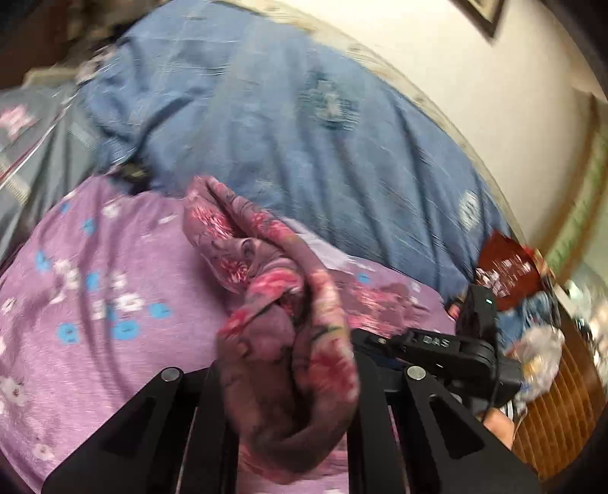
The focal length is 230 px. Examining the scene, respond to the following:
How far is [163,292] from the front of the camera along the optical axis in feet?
0.715

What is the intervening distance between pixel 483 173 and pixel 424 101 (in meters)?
0.499

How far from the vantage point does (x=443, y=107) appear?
64.7cm

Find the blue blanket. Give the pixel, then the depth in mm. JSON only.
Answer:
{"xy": [304, 133], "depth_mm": 403}

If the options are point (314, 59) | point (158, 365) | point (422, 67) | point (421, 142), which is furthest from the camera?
point (422, 67)

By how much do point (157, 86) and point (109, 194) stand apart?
228 millimetres

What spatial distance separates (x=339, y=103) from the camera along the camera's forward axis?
404 mm

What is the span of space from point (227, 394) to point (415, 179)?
22.51 inches

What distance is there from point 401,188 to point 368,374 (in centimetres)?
50.5

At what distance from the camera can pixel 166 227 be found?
0.987ft

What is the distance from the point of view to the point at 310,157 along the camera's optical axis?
419 mm

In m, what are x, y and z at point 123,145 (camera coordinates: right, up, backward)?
(-0.308, 0.189, -0.313)

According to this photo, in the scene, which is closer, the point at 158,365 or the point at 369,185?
the point at 158,365

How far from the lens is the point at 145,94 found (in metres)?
0.302

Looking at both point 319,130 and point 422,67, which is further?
point 422,67

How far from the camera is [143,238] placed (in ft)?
0.832

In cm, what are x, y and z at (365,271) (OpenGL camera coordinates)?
(14.0, -4.2, -43.7)

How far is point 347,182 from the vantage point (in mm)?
451
